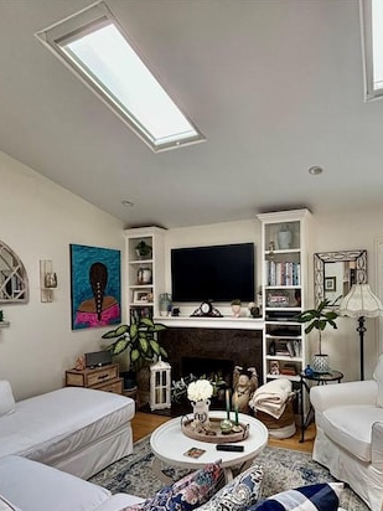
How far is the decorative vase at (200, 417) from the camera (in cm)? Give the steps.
Edge pixels: (201, 400), (200, 431)
Actual span ≈ 21.8 cm
Span in pixels = √((201 − 200)² + (431 − 400)²) = 31 px
Focal length ≈ 330 px
Depth = focal length × actual span ÷ span in pixels = 330 × 21.8 ÷ 31 = 232.1 cm
